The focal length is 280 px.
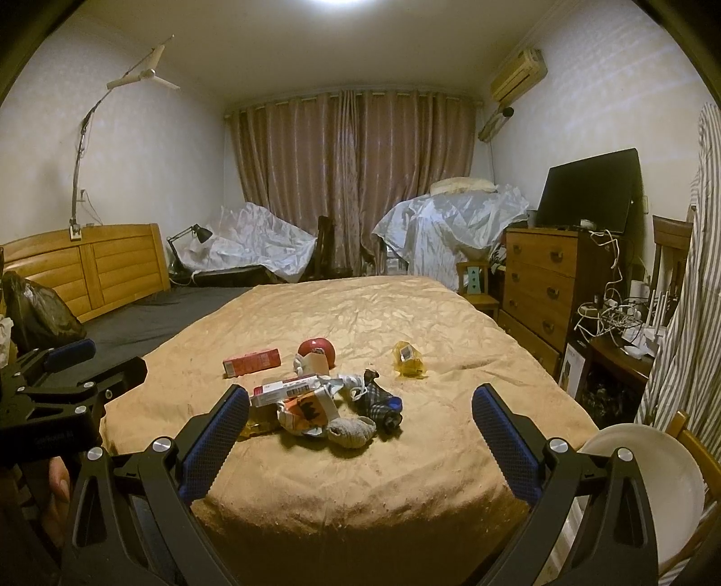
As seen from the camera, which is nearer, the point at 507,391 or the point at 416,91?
the point at 507,391

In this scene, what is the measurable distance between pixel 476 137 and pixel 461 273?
178.9 cm

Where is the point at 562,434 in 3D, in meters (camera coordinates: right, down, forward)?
(0.303, 0.193, 0.300)

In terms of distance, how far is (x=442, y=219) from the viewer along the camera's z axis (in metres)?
2.067

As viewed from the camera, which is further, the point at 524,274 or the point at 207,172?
the point at 207,172

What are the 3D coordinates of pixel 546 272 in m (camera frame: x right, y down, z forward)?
(1.005, -0.178, 1.251)

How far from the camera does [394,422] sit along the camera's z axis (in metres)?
0.362

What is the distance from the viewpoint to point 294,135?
2525mm

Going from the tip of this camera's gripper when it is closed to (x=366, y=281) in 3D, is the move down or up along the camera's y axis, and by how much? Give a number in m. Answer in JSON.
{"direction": "up", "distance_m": 0.175}

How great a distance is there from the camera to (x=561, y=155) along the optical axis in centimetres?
136.7

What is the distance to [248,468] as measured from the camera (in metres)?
0.301

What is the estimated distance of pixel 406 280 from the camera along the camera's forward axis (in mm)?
1503

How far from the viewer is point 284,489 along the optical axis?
0.892ft

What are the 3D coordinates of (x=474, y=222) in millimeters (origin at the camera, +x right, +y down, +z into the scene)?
(906, -662, 2017)

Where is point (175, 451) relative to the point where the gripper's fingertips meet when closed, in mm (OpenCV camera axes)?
(-60, 10, -65)

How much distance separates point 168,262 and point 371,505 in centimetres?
234.9

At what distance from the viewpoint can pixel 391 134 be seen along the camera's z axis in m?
2.502

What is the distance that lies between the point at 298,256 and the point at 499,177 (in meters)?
2.207

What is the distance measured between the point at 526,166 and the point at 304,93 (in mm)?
2443

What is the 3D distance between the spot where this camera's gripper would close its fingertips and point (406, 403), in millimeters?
356

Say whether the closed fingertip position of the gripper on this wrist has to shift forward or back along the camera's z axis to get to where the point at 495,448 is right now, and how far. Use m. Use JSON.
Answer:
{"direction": "back", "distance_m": 0.039}

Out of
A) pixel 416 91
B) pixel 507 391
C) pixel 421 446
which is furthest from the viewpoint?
pixel 416 91

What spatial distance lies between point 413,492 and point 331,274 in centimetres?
249.2

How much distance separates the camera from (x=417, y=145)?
2.530 m

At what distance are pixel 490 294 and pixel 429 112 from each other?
6.812 ft

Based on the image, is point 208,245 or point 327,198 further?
point 327,198

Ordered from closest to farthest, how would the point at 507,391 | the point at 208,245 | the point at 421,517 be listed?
the point at 421,517, the point at 507,391, the point at 208,245
